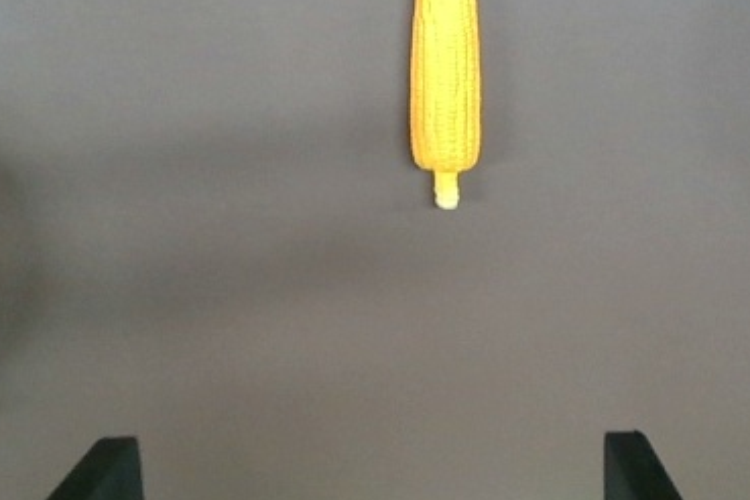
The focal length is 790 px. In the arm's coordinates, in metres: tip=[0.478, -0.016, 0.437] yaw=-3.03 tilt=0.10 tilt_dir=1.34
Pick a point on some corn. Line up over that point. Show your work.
Corn: at (448, 47)
Spot straight below the gripper: (425, 124)
Offset right in the picture ~ 0.015 m
Offset up in the picture ~ 0.054 m
Picture right, in the arm's axes = (cos(yaw), sin(yaw)) = (cos(-3.03), sin(-3.03)) = (-0.994, -0.111)
Picture up, in the arm's axes = (-sin(yaw), cos(yaw)) = (0.111, -0.994)
Move = offset right * picture right + offset up * picture up = 0.015 * (-0.994, -0.111) + 0.054 * (0.111, -0.994) = (-0.009, -0.055) m
Target = tip + move = (0.478, -0.016) + (-0.009, -0.055) = (0.469, -0.071) m
Length of the move = sqrt((-0.009)**2 + (-0.055)**2) = 0.056 m
Lined up before the move (within 0.02 m)? 0.056 >= 0.02, so no
